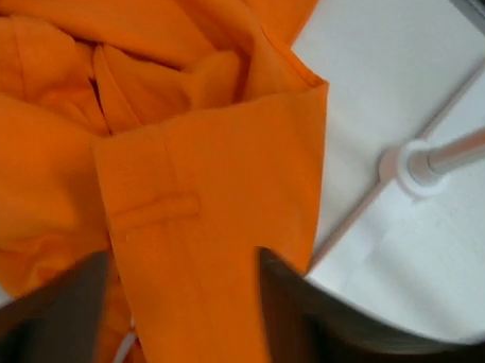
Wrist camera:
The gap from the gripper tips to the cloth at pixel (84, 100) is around 23 centimetres.
